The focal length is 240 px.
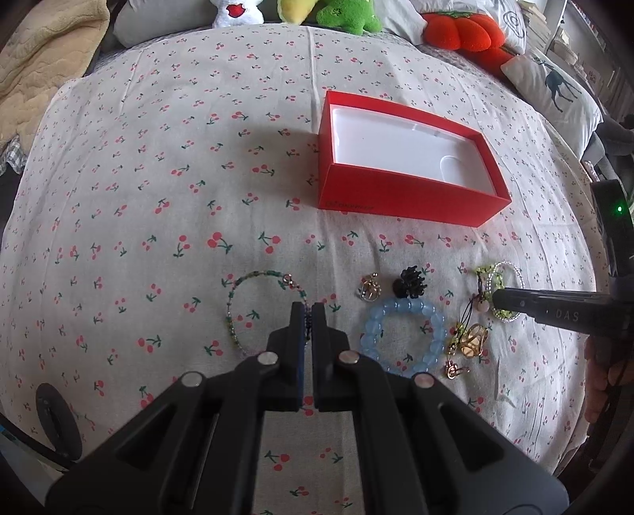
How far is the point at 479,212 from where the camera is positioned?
18.7 cm

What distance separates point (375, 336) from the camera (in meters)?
0.16

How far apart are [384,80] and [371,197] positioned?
0.24 metres

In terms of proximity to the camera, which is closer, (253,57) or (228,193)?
(228,193)

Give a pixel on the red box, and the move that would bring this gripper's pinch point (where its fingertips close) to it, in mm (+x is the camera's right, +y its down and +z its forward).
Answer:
(408,197), offset (80, -75, 46)

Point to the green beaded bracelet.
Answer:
(253, 277)

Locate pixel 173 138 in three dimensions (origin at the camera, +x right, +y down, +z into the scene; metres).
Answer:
(-0.139, -0.117, 0.211)

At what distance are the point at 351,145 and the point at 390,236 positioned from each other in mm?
81

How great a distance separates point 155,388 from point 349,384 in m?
0.14

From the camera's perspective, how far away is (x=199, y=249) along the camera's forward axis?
0.16 m

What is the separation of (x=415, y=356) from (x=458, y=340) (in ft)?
0.14

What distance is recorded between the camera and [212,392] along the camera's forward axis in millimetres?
66

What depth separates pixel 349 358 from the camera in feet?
0.25

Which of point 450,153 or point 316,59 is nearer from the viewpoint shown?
point 450,153

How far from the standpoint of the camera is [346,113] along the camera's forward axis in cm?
19.3

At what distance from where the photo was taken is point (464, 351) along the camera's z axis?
0.503ft

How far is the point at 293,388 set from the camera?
0.227ft

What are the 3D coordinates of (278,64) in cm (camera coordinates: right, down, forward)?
(-3.9, -26.3, 27.2)

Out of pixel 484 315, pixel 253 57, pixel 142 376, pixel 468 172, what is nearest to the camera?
pixel 142 376
